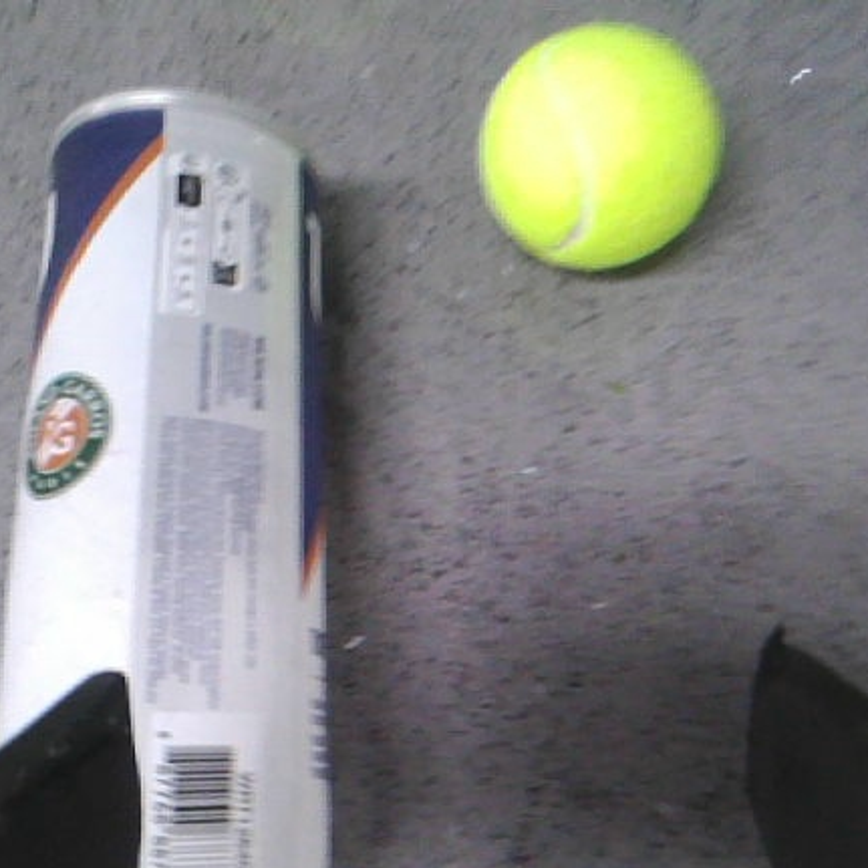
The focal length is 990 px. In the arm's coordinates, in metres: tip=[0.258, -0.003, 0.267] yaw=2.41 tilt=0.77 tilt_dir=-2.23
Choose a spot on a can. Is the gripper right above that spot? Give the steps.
Can: at (170, 542)
Where the gripper would land: (495, 821)
Gap right in the picture ≈ -0.066 m
Gap up in the picture ≈ 0.055 m
Picture right, in the arm's axes = (cos(yaw), sin(yaw)) = (cos(2.41), sin(2.41)) = (-0.744, 0.668)
Picture up, in the arm's axes = (-sin(yaw), cos(yaw)) = (-0.668, -0.744)
Move = gap right * picture right + gap up * picture up = -0.066 * (-0.744, 0.668) + 0.055 * (-0.668, -0.744) = (0.012, -0.085) m
Target = tip + move = (0.258, -0.003) + (0.012, -0.085) = (0.270, -0.088) m
Length of the move = sqrt(0.012^2 + (-0.085)^2) = 0.086 m
Lined up (within 0.02 m)? 0.086 >= 0.02, so no
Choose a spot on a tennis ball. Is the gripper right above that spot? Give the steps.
Tennis ball: at (599, 160)
Where the gripper would land: (495, 821)
Gap right in the picture ≈ 0.036 m
Gap up in the picture ≈ 0.159 m
Picture right, in the arm's axes = (cos(yaw), sin(yaw)) = (cos(2.41), sin(2.41)) = (-0.744, 0.668)
Picture up, in the arm's axes = (-sin(yaw), cos(yaw)) = (-0.668, -0.744)
Move = gap right * picture right + gap up * picture up = 0.036 * (-0.744, 0.668) + 0.159 * (-0.668, -0.744) = (-0.133, -0.094) m
Target = tip + move = (0.258, -0.003) + (-0.133, -0.094) = (0.125, -0.097) m
Length of the move = sqrt((-0.133)^2 + (-0.094)^2) = 0.163 m
Lined up (within 0.02 m)? 0.163 >= 0.02, so no
